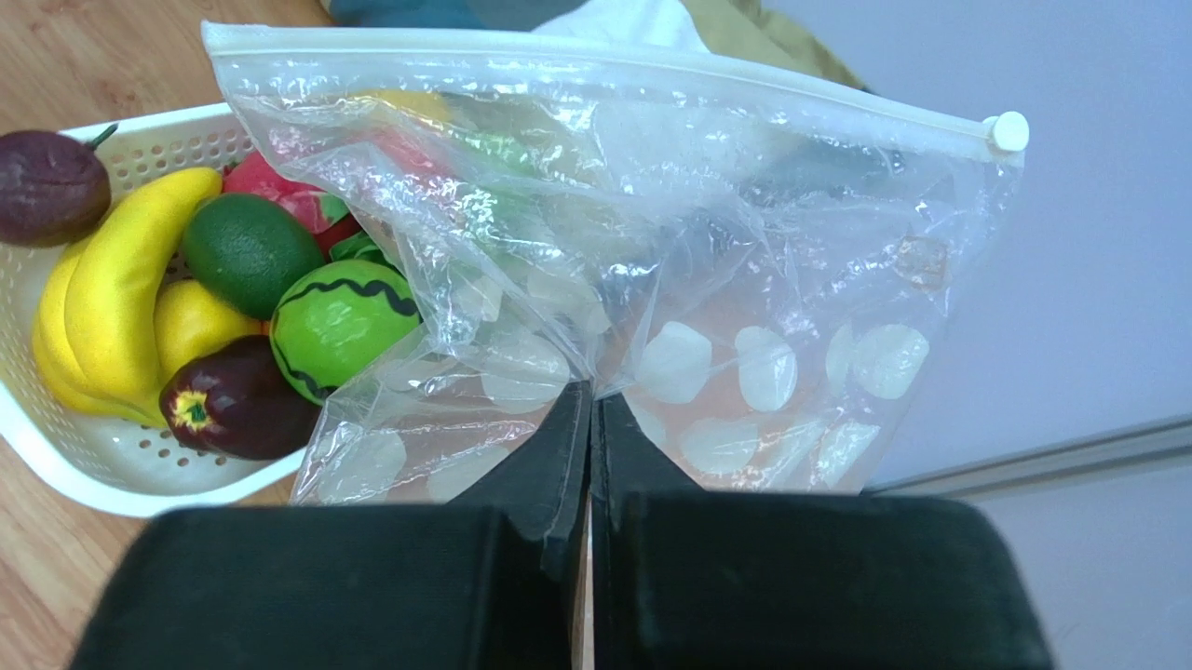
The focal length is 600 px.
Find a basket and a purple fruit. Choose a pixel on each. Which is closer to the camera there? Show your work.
Basket: at (163, 471), depth ≈ 36.9 cm
Purple fruit: at (56, 192), depth ≈ 30.8 cm
Depths: 30.8 < 36.9
Closer: purple fruit
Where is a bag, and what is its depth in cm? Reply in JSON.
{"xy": [556, 168], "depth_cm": 13.2}
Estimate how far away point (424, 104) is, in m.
0.125
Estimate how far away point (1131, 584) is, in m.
0.536
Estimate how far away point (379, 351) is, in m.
0.305
